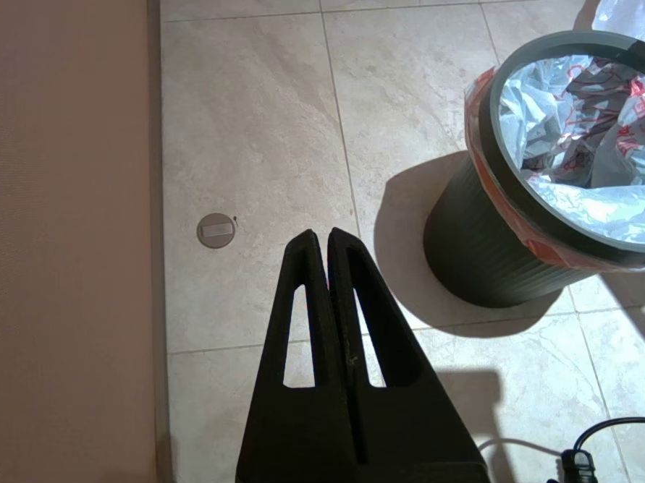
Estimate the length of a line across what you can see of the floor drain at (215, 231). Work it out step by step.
Real size ≈ 5.8 cm
Edge pixels: (197, 231), (234, 231)
Size in pixels = 234 − 197 = 37 px
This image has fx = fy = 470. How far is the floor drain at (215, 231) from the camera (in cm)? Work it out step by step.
Distance = focal length × real size ÷ size in pixels = 470 × 5.8 ÷ 37 = 73.7 cm
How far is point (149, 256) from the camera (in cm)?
62.4
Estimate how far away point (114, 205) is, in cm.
51.0
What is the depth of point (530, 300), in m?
0.646
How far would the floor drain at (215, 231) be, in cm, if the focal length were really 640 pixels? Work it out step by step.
Distance = focal length × real size ÷ size in pixels = 640 × 5.8 ÷ 37 = 100.3 cm
